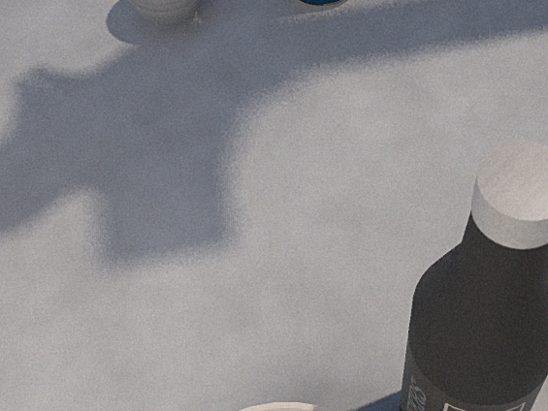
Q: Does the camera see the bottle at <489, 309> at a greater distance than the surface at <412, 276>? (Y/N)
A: N.
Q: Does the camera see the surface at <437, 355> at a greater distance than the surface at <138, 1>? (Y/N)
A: N.
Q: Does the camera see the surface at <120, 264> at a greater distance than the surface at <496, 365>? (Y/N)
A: Y.
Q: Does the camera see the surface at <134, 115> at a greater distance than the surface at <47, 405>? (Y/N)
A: Y.
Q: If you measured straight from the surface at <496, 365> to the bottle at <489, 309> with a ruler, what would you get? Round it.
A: 0.03 m.
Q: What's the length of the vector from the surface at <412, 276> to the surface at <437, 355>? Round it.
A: 0.18 m.
